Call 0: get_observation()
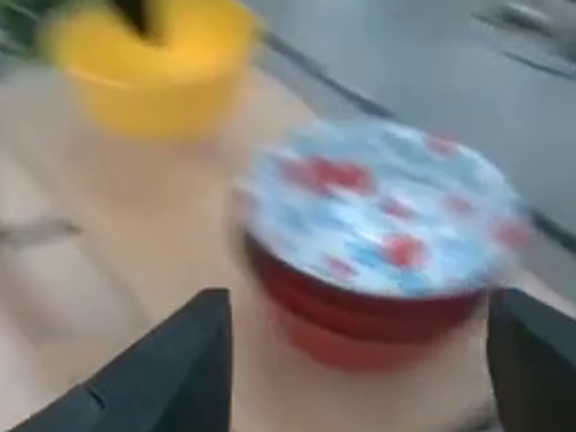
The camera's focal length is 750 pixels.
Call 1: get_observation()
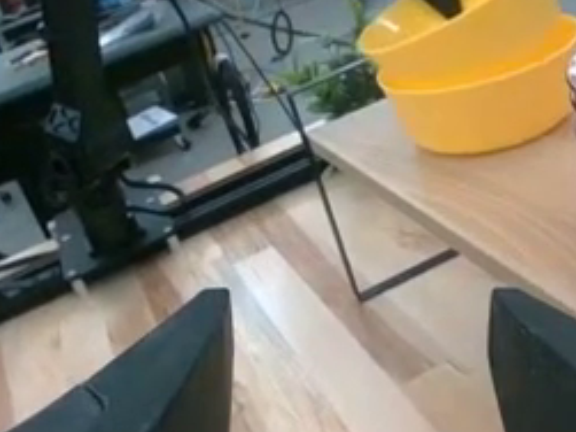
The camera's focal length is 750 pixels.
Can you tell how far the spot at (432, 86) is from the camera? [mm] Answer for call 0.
2859mm.

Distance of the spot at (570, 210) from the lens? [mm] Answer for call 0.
2314mm.

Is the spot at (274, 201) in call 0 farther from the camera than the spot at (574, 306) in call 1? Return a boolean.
True

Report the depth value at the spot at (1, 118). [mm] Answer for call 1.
1212mm.

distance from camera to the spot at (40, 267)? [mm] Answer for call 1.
822mm.

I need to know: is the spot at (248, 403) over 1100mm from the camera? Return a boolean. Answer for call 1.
False

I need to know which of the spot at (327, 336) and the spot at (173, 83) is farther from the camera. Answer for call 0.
The spot at (173, 83).

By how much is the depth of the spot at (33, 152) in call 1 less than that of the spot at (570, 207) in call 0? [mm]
1083mm.

